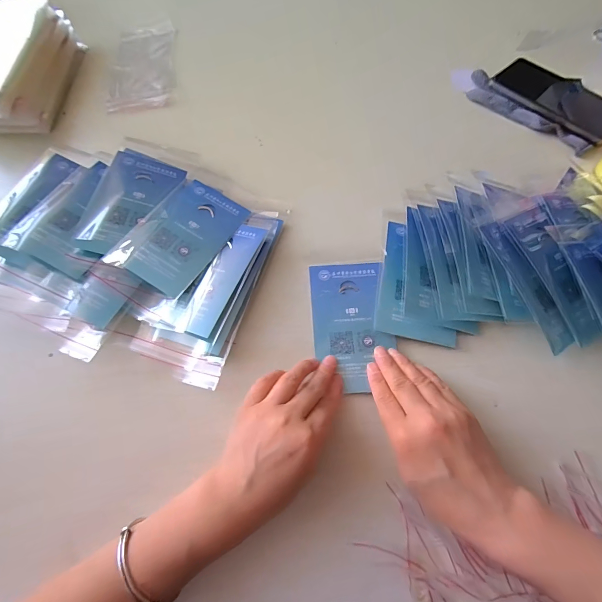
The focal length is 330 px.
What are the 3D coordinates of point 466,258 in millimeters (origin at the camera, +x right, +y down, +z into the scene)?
(164, -42, 337)

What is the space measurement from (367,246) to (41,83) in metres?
0.503

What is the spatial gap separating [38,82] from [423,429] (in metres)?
0.636

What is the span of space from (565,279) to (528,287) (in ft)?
0.127

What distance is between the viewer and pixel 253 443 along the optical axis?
0.256 m

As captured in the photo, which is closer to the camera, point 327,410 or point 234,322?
point 327,410

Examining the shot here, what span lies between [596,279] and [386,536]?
301 millimetres

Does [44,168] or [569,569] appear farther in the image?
[44,168]

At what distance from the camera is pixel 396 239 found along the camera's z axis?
374mm

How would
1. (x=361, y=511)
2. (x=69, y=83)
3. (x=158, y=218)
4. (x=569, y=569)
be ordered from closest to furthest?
1. (x=569, y=569)
2. (x=361, y=511)
3. (x=158, y=218)
4. (x=69, y=83)

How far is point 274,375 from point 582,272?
0.997 feet

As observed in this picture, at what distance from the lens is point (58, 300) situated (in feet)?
1.061

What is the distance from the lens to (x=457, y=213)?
36.4cm

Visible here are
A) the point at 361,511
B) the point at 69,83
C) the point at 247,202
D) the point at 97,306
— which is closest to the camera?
the point at 361,511

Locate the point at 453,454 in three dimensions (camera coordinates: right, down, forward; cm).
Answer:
(10.9, 11.0, 23.9)

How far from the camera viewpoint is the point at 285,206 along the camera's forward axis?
405 mm

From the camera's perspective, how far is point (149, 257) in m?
0.344

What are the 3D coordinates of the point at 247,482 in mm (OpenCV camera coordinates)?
(-40, 135, 245)

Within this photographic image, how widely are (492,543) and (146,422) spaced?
30.4 centimetres

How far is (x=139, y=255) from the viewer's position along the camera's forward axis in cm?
34.3

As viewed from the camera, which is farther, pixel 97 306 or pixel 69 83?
pixel 69 83

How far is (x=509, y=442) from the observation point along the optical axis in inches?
11.75

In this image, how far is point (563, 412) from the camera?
304mm
